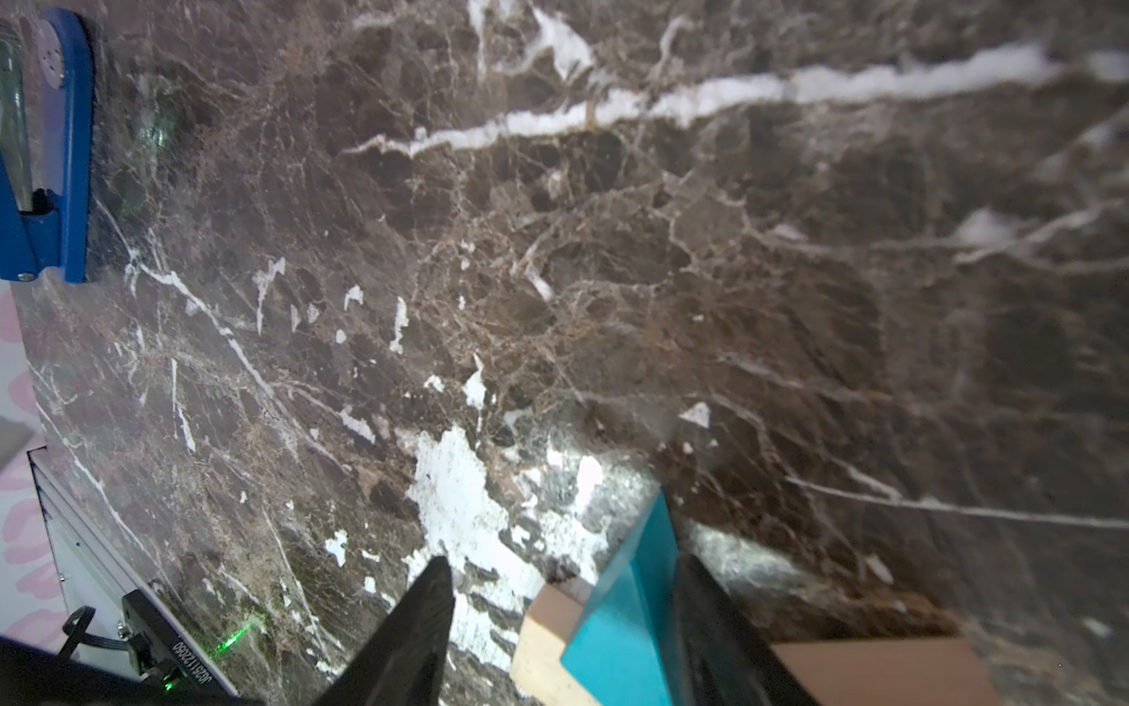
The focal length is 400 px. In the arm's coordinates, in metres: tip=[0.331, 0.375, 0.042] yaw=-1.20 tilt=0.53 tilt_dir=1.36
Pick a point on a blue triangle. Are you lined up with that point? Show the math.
Blue triangle: pixel (628, 612)
Spot straight below the gripper: (606, 514)
Offset right in the image ≈ 0.016 m
Offset up in the image ≈ -0.002 m
Image right, in the arm's axes = (cos(yaw), sin(yaw)) = (cos(-1.20), sin(-1.20)) = (0.362, -0.932)
Image up, in the arm's axes = (-sin(yaw), cos(yaw)) = (0.932, 0.362)
Move = offset right * image right + offset up * image up = 0.016 * (0.362, -0.932) + (-0.002) * (0.932, 0.362) = (0.004, -0.016) m
Target = tip + move = (0.331, 0.375) + (0.004, -0.016) = (0.335, 0.359) m
Length of the move = sqrt(0.004^2 + (-0.016)^2) = 0.016 m
Lined up (within 0.02 m)? 0.016 < 0.02, so yes
